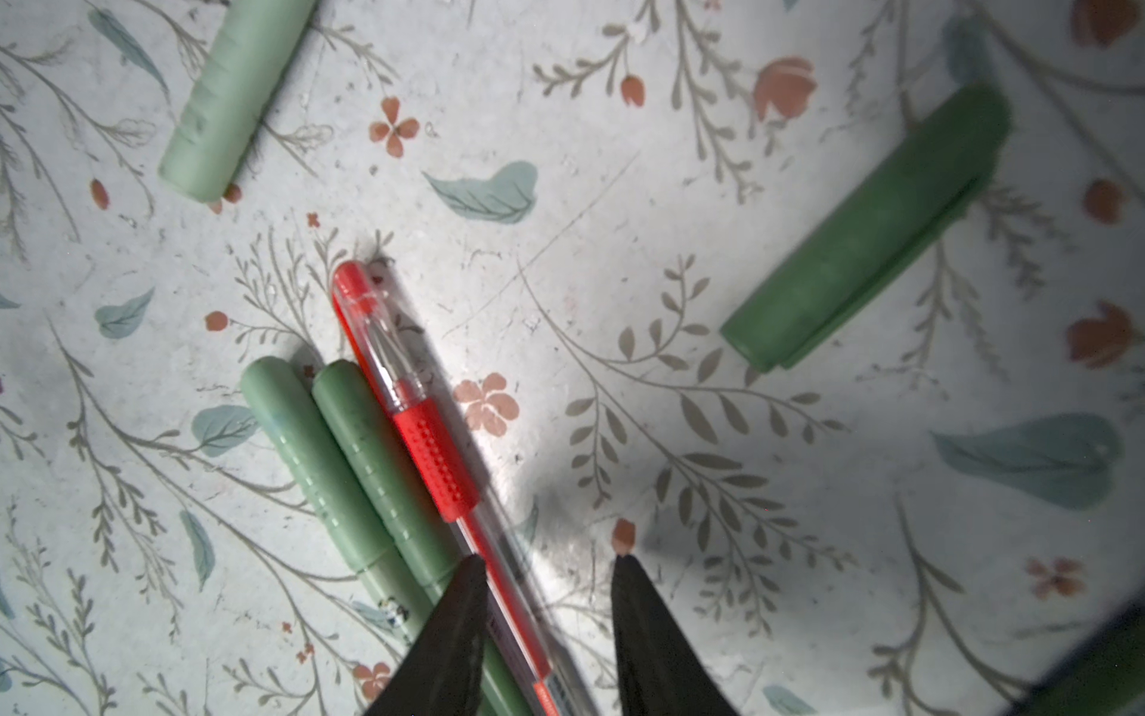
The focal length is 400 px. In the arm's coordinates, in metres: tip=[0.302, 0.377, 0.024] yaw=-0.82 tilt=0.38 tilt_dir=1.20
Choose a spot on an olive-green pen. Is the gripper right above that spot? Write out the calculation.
Olive-green pen: pixel (379, 460)
Spot straight below the gripper: (565, 548)
Error right in the image ≈ -0.046 m
Error up in the image ≈ 0.024 m
Image right, in the arm's axes = (cos(yaw), sin(yaw)) = (cos(-0.82), sin(-0.82)) = (0.682, -0.731)
Image up, in the arm's axes = (-sin(yaw), cos(yaw)) = (0.731, 0.682)
Move = error right × image right + error up × image up = -0.046 × (0.682, -0.731) + 0.024 × (0.731, 0.682) = (-0.014, 0.050) m
Target = tip + move = (0.302, 0.377) + (-0.014, 0.050) = (0.288, 0.427) m
Distance to move = √((-0.014)² + 0.050²) = 0.052 m
Lined up (within 0.02 m)? 0.052 ≥ 0.02, so no
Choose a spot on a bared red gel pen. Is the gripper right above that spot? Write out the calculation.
Bared red gel pen: pixel (359, 302)
Spot straight below the gripper: (565, 548)
Error right in the image ≈ -0.050 m
Error up in the image ≈ 0.061 m
Image right, in the arm's axes = (cos(yaw), sin(yaw)) = (cos(-0.82), sin(-0.82)) = (0.682, -0.731)
Image up, in the arm's axes = (-sin(yaw), cos(yaw)) = (0.731, 0.682)
Move = error right × image right + error up × image up = -0.050 × (0.682, -0.731) + 0.061 × (0.731, 0.682) = (0.010, 0.078) m
Target = tip + move = (0.302, 0.377) + (0.010, 0.078) = (0.312, 0.455) m
Distance to move = √(0.010² + 0.078²) = 0.079 m
Lined up (within 0.02 m)? 0.079 ≥ 0.02, so no
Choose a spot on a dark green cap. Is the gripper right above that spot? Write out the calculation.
Dark green cap: pixel (920, 190)
Spot straight below the gripper: (565, 548)
Error right in the image ≈ 0.067 m
Error up in the image ≈ 0.080 m
Image right, in the arm's axes = (cos(yaw), sin(yaw)) = (cos(-0.82), sin(-0.82)) = (0.682, -0.731)
Image up, in the arm's axes = (-sin(yaw), cos(yaw)) = (0.731, 0.682)
Move = error right × image right + error up × image up = 0.067 × (0.682, -0.731) + 0.080 × (0.731, 0.682) = (0.104, 0.006) m
Target = tip + move = (0.302, 0.377) + (0.104, 0.006) = (0.406, 0.383) m
Distance to move = √(0.104² + 0.006²) = 0.104 m
Lined up (within 0.02 m)? 0.104 ≥ 0.02, so no
